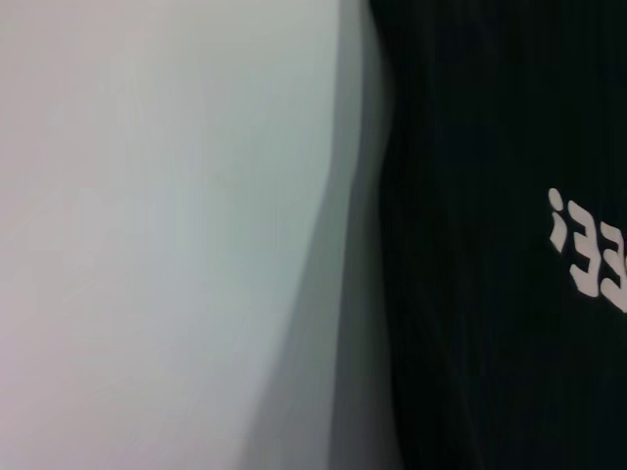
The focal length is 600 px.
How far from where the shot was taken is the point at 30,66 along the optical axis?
0.498ft

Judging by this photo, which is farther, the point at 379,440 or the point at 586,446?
the point at 586,446

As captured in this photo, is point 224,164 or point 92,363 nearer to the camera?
point 92,363

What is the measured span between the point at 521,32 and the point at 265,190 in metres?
0.22

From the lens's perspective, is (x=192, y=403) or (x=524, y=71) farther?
(x=524, y=71)

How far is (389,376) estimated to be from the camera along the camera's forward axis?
21.7 cm

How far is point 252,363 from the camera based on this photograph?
177 millimetres

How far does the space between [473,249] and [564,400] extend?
0.10 meters

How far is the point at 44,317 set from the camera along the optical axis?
0.14 metres

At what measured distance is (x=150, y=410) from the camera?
0.15 meters

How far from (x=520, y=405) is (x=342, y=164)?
0.436 feet

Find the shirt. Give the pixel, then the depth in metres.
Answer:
(490, 343), 0.249 metres

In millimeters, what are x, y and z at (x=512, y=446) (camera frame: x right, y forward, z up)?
(86, 251, -87)

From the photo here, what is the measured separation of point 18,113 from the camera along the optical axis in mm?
147

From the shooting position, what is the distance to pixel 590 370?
0.31 meters

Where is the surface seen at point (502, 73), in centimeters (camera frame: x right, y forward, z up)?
(10.1, 31.1, 8.5)

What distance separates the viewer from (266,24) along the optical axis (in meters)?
0.21

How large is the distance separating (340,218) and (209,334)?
7.1cm
